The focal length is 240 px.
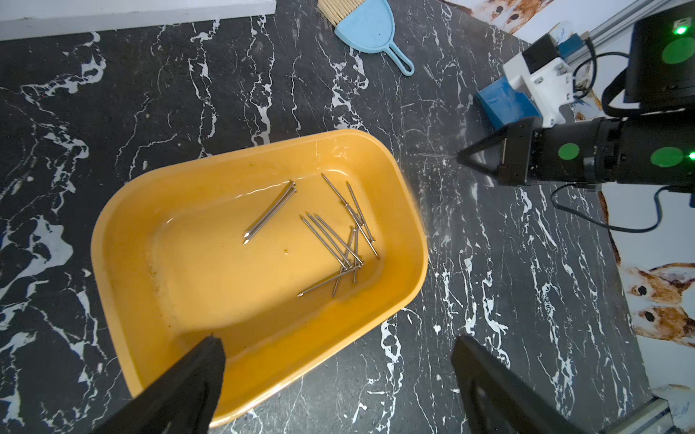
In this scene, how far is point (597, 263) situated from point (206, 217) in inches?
26.35

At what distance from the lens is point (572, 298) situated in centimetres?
41.5

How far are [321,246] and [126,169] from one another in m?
0.19

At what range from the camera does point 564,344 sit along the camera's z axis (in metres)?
0.38

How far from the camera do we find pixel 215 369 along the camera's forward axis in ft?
0.29

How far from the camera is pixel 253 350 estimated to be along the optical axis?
0.712 feet

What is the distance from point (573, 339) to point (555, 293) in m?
0.07

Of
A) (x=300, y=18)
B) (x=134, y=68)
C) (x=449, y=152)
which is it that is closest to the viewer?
(x=134, y=68)

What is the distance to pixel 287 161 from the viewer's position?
229mm

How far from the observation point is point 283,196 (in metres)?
0.26

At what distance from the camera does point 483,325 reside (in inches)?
12.96

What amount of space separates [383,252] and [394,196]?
0.220ft

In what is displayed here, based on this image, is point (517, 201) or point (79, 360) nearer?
point (79, 360)

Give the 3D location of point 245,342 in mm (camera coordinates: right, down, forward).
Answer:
(-84, 110, 219)

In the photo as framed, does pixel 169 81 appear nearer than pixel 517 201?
Yes

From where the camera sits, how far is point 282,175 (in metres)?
0.25

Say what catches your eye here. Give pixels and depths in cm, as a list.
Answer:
- storage box (210, 270): 22.0 cm
- nails (346, 272): 26.2 cm

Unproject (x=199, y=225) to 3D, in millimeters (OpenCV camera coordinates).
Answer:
(-128, 12, 223)
